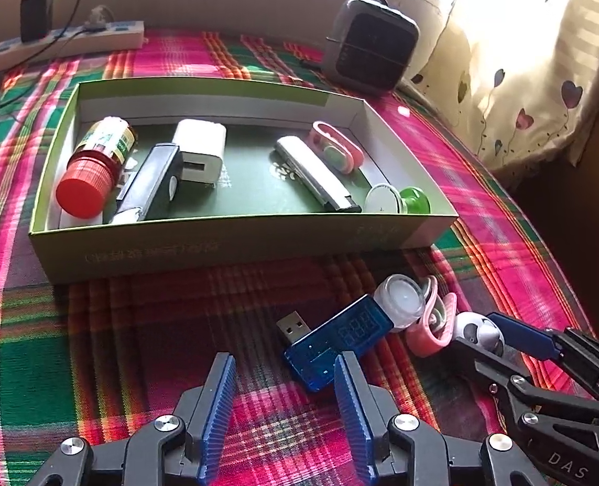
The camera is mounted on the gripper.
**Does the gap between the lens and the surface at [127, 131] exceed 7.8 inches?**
no

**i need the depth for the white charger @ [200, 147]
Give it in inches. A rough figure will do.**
about 7 inches

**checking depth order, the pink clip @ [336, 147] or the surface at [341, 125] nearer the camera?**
the pink clip @ [336, 147]

